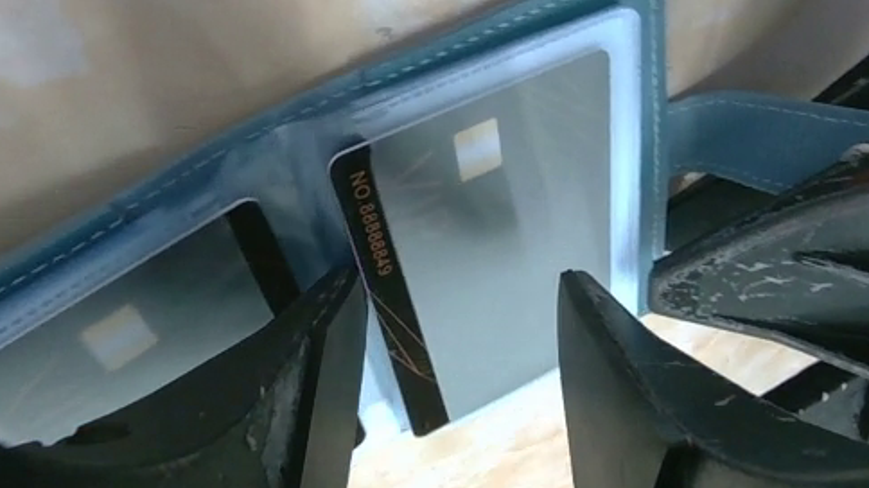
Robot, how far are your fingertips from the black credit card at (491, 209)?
17 mm.

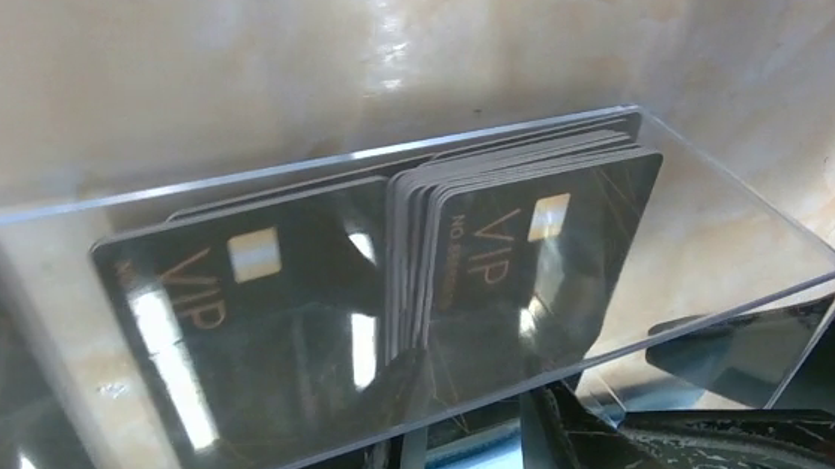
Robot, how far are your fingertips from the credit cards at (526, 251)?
31 mm.

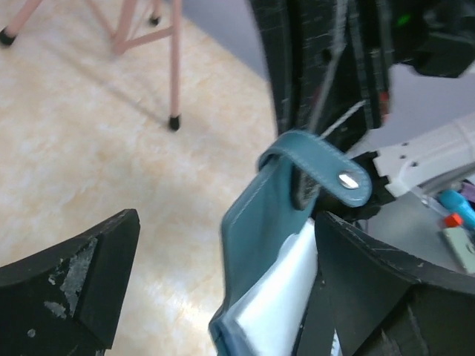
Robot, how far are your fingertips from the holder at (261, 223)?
17 mm.

